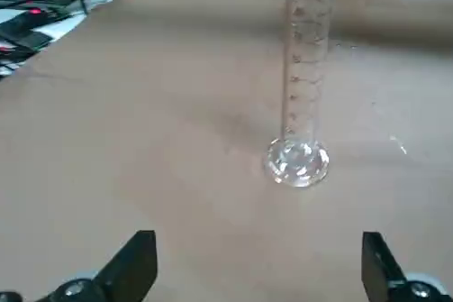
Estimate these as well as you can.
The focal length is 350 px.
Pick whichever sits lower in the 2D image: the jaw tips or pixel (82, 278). pixel (82, 278)
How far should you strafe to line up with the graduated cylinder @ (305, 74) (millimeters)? 25 millimetres to the right
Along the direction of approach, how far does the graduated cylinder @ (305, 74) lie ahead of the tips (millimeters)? 99 millimetres
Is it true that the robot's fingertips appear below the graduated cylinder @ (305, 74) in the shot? yes
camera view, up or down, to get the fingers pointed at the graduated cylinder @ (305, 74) up
